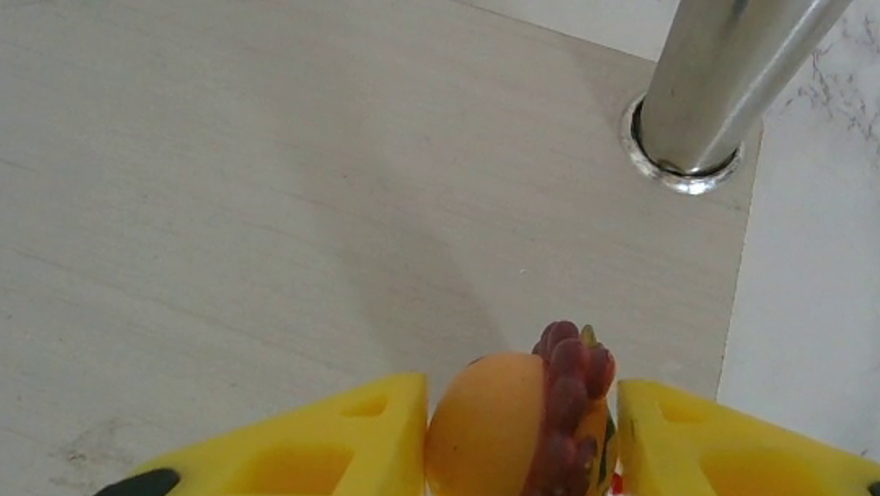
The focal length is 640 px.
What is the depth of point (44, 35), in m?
0.16
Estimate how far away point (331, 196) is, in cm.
14.3
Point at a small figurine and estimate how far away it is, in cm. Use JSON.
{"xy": [519, 449], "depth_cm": 8.0}
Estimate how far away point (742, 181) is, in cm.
15.6
